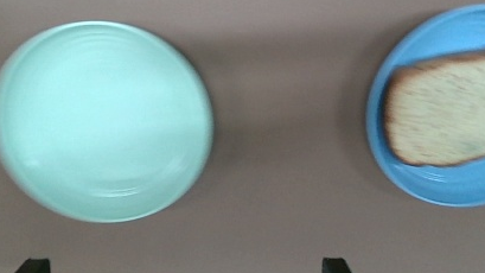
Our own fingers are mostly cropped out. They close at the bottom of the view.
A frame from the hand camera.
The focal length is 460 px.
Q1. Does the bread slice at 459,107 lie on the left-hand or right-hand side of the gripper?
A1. Right, I think.

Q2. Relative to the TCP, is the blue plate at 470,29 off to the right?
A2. Yes

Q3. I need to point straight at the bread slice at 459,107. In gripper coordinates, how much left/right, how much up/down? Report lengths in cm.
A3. Shift 23.2 centimeters to the right and 2.8 centimeters up.

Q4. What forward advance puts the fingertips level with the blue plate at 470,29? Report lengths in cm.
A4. Roughly 26.2 centimeters.

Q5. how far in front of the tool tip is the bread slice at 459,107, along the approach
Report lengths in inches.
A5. 10.2 inches from the fingertips.

